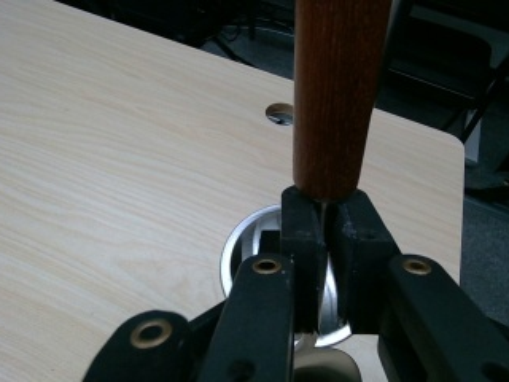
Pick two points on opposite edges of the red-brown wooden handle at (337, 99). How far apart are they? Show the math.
Real size: about 1.9 cm
Edges: (294, 98), (373, 101)
Apparent size = sqrt((373 - 294)^2 + (101 - 98)^2) = 79 px
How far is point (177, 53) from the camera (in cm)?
53.3
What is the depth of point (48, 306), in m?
0.273
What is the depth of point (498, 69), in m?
1.038
